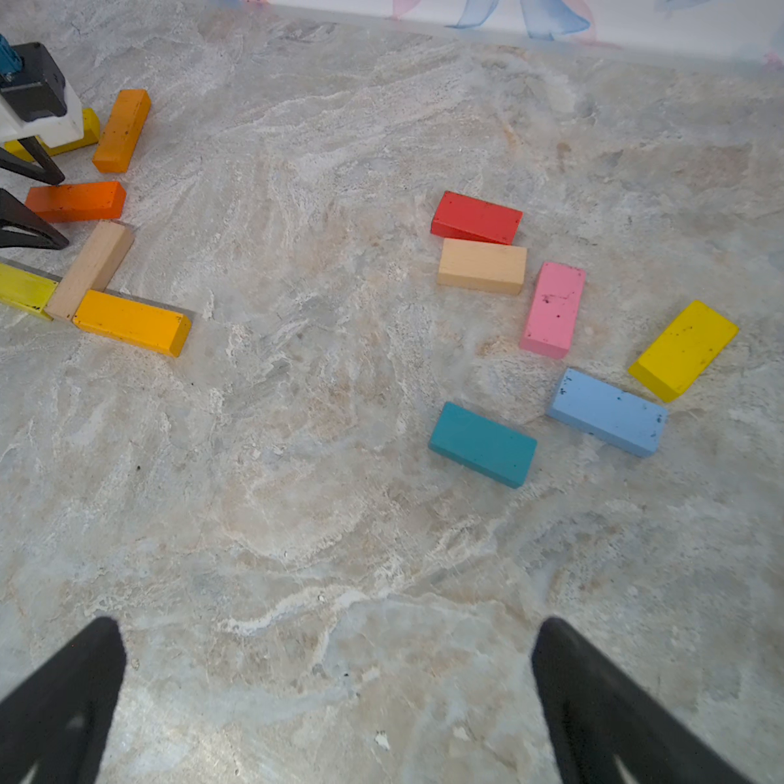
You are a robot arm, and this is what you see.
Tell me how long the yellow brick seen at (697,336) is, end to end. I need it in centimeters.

6.5 cm

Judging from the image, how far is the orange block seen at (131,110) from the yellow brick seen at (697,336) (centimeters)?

50.0 cm

